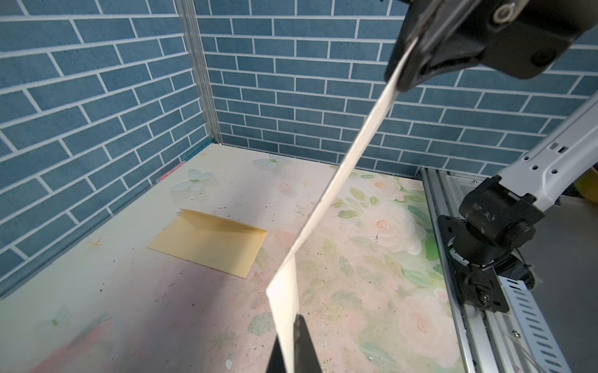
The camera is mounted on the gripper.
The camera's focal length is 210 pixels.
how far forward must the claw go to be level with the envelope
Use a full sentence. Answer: The along-axis distance from the fingertips to the envelope works out to 30.2 centimetres.
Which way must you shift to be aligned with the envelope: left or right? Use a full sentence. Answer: Horizontally, the envelope is offset from the gripper to the left.
